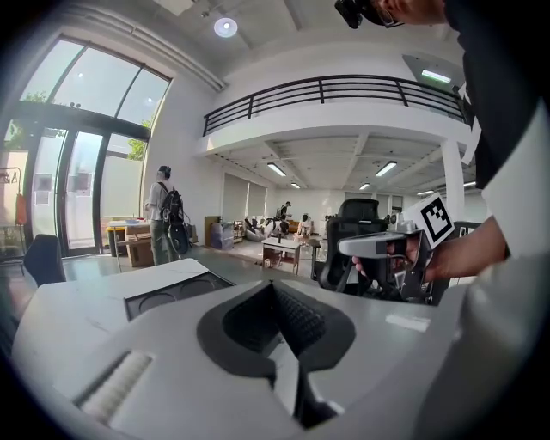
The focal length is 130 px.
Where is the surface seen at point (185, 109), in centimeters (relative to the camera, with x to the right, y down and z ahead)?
(-223.3, -282.3, 241.1)

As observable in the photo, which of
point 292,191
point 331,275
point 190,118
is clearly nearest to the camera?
point 331,275

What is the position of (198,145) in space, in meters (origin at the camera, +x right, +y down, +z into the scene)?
(-1.901, -1.882, 2.875)

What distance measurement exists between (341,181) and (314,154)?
2.046 m

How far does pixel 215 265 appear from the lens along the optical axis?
2.247 m

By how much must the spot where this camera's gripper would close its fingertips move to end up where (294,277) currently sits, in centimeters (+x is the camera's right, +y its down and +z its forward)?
(38.6, 95.4, 194.0)

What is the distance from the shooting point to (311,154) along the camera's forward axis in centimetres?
311.2

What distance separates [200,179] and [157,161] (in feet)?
4.042

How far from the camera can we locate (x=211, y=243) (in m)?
3.663

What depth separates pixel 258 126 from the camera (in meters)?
2.132

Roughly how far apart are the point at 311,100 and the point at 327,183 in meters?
3.180

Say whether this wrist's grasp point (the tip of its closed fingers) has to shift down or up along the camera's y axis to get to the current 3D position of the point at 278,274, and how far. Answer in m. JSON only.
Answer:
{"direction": "down", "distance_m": 0.933}

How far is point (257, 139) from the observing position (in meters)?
2.296

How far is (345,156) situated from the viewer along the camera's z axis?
9.684 feet

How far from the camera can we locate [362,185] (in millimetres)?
4316

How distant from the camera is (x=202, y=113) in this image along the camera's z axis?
2881 millimetres

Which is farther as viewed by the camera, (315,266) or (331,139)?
(331,139)

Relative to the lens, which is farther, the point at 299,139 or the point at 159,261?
the point at 299,139

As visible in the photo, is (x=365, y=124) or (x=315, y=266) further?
(x=365, y=124)

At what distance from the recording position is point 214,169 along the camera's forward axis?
3669mm

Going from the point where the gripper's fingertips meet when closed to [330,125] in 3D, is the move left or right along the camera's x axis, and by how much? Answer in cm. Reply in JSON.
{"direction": "right", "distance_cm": 90.8}

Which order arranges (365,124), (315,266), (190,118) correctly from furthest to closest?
(190,118) → (365,124) → (315,266)

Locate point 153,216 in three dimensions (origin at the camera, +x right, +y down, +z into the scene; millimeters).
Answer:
(-1640, -19, 1445)

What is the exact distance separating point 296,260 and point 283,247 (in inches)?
12.98

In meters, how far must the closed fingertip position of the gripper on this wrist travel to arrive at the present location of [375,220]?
1.021

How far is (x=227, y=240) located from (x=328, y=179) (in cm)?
415.6

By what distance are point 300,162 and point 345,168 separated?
4.962ft
